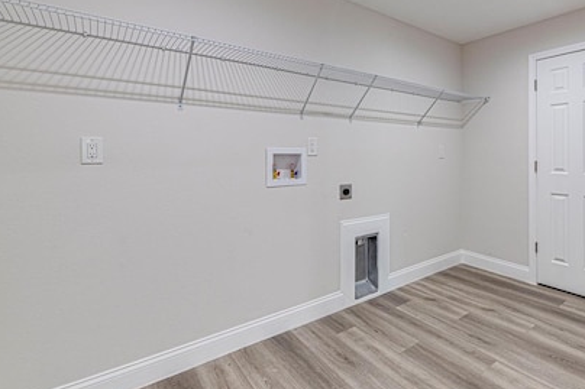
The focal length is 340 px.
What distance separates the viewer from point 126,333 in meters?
1.99

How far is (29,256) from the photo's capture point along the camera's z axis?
1.76 metres

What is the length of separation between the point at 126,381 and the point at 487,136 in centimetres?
332

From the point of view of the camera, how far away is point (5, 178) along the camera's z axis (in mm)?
1682

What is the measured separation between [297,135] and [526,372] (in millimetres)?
1945

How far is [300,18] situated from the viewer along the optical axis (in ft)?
7.43

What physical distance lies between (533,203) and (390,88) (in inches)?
66.1

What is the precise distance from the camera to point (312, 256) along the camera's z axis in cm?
252

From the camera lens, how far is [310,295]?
2548 mm

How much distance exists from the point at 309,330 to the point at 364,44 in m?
2.18

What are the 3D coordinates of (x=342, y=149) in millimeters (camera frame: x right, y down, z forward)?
(405, -358, 2576)

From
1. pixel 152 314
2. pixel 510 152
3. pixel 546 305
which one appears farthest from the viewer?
pixel 510 152

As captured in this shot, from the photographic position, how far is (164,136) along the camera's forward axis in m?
1.95

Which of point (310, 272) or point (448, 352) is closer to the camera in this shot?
point (448, 352)

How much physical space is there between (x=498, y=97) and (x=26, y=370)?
3.73 meters

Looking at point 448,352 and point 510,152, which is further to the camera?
point 510,152

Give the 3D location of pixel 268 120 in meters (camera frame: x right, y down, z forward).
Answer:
(-0.13, -0.50, 2.24)

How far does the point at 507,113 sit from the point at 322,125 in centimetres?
191

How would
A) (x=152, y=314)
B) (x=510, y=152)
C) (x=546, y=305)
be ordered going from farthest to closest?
(x=510, y=152), (x=546, y=305), (x=152, y=314)

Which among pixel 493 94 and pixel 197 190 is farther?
pixel 493 94

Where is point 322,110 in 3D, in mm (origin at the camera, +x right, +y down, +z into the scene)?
(235, -628, 2438)

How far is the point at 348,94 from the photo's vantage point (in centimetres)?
255

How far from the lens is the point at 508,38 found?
109 inches
